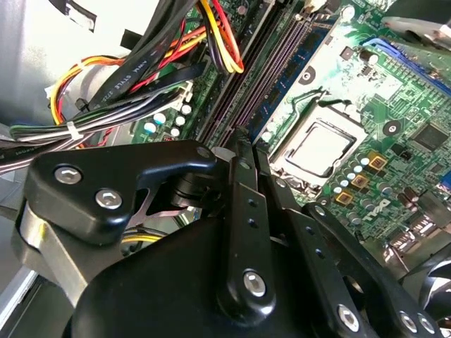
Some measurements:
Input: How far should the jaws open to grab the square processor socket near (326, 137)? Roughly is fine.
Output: Somewhere near 6 cm.
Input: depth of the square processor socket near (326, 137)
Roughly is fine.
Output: The camera is 19 cm from the square processor socket near (326, 137).
